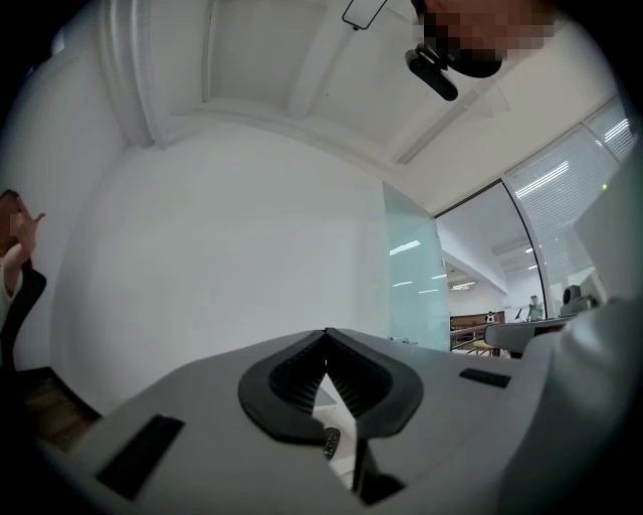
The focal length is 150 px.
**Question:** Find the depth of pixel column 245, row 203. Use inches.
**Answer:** It's about 33.2 inches away.

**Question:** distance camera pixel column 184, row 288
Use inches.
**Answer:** Maybe 23.6 inches.

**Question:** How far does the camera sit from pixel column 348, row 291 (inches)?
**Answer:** Pixel column 348, row 291 sits about 36.7 inches away.

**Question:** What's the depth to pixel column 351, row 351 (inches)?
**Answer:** Its depth is about 2.7 inches.

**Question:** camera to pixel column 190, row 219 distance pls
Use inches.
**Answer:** The depth is 27.1 inches.

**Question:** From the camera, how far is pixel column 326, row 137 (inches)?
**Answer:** That's 62.2 inches.

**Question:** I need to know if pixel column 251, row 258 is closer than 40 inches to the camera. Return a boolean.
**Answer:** true

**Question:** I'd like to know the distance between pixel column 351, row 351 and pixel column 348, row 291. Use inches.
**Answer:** ~35.1 inches

